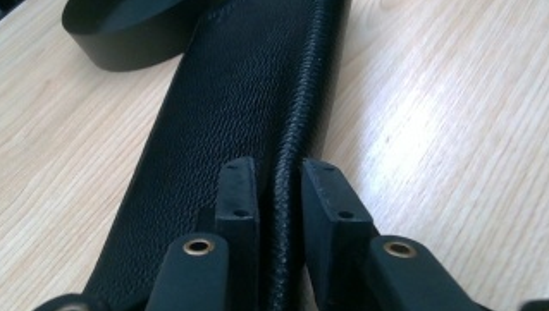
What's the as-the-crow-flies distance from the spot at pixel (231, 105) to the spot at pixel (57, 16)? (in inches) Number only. 12.4
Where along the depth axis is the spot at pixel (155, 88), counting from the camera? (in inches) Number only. 9.0
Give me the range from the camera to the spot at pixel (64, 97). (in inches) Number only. 10.2
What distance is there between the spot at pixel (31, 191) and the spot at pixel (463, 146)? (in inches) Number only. 8.6
